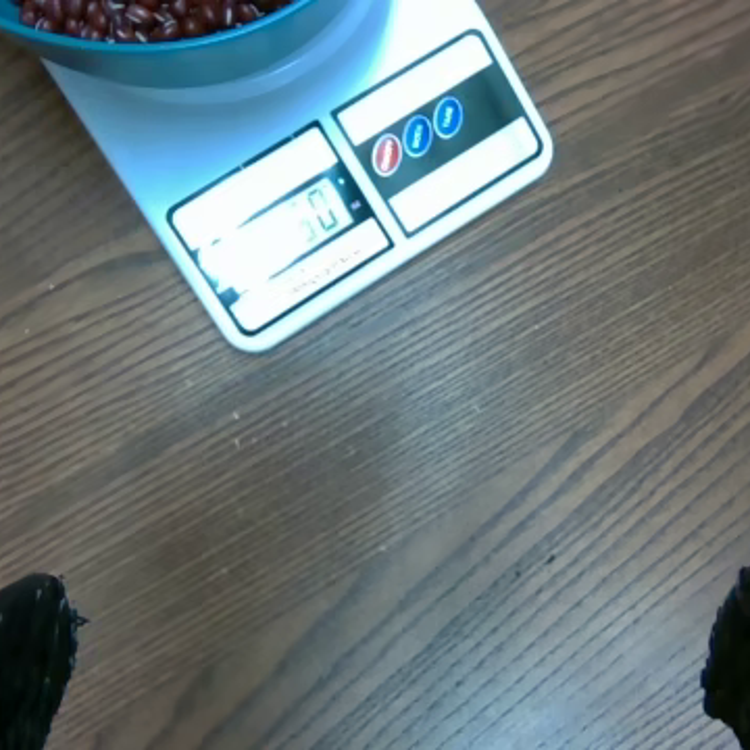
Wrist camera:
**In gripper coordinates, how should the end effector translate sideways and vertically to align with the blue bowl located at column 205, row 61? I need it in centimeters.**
left: 5.8, up: 6.8

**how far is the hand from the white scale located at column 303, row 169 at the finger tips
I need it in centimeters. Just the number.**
20.0

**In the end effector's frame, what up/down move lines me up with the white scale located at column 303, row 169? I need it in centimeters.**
up: 3.0

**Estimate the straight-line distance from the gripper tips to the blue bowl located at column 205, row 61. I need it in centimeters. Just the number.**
17.4

